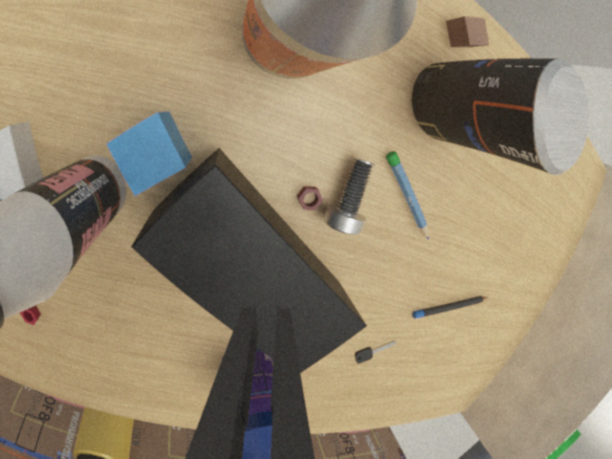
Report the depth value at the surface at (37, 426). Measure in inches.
It's roughly 12.6 in from the lens.
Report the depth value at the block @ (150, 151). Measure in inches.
It's roughly 6.0 in from the lens.
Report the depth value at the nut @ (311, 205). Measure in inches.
It's roughly 8.8 in from the lens.
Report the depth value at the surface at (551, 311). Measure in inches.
It's roughly 15.7 in from the lens.
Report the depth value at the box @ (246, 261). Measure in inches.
It's roughly 6.4 in from the lens.
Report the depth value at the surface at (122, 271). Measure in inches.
It's roughly 8.3 in from the lens.
